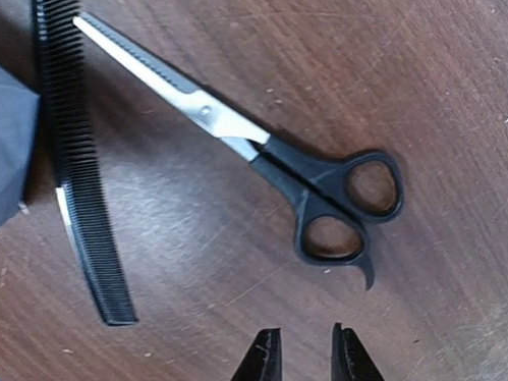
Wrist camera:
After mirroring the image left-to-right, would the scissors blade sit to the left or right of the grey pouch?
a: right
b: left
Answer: b
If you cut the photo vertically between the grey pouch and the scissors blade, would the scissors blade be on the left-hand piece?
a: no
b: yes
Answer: a
